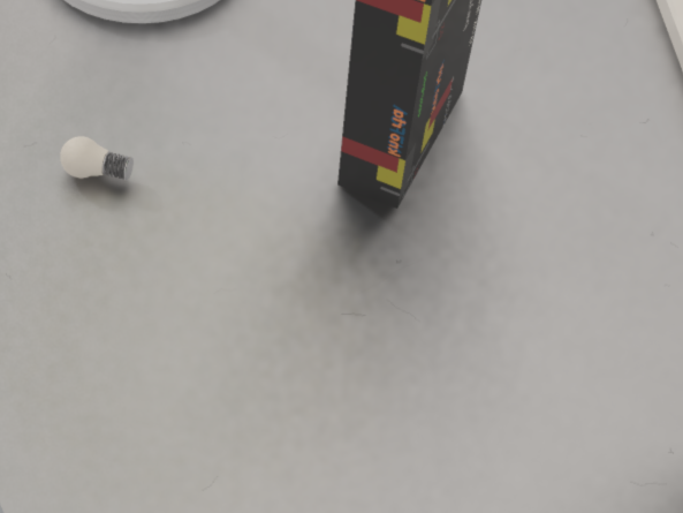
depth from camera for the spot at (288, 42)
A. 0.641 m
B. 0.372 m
A. 0.641 m
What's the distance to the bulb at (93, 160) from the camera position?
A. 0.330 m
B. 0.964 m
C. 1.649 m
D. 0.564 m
D. 0.564 m
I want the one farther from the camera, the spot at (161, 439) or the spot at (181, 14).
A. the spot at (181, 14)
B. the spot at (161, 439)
A. the spot at (181, 14)
